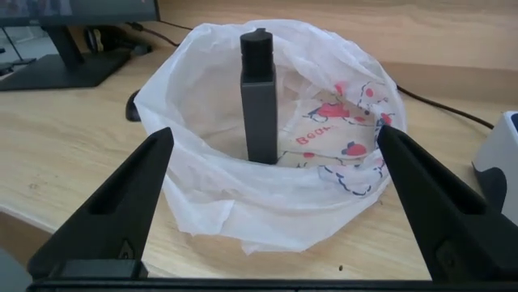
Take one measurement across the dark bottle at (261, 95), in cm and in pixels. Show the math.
True size: about 3.3 cm
Endpoints: (241, 97), (276, 95)
Size in the image = sqrt((276 - 241)^2 + (97 - 95)^2) = 35 px
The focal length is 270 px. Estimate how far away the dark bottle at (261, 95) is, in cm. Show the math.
Depth = focal length * true size / size in the image = 270 * 3.3 / 35 = 25.5 cm
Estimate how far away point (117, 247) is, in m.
0.07
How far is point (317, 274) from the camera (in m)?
0.21
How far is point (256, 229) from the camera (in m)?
0.21
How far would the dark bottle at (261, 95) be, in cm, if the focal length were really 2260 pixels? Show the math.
Depth = focal length * true size / size in the image = 2260 * 3.3 / 35 = 213.1 cm
